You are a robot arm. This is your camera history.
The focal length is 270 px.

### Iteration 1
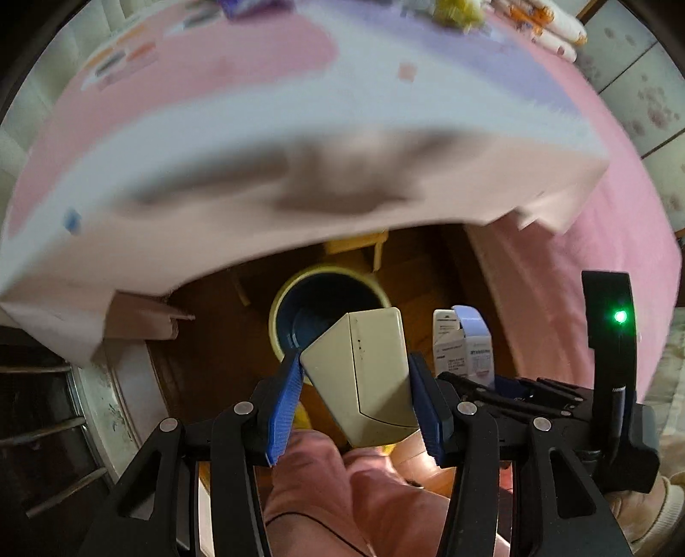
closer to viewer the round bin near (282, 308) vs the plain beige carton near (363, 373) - the plain beige carton

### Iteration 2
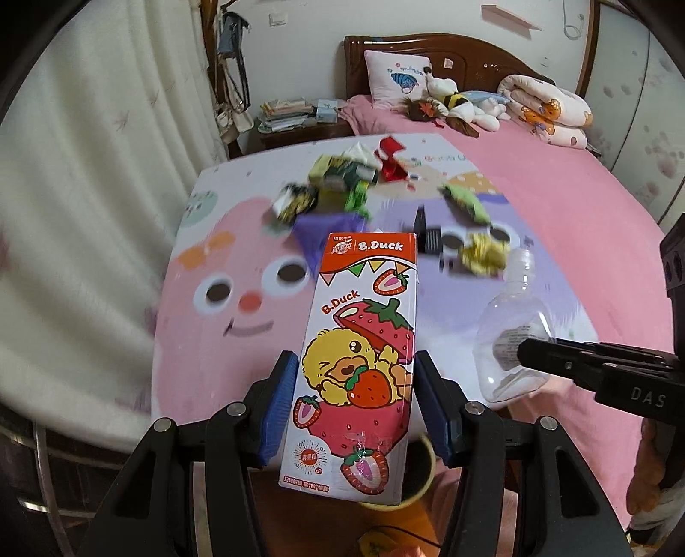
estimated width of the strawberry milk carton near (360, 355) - 4.8cm
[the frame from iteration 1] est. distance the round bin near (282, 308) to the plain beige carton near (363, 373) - 45.0cm
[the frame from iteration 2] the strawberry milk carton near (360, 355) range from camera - 10.9cm
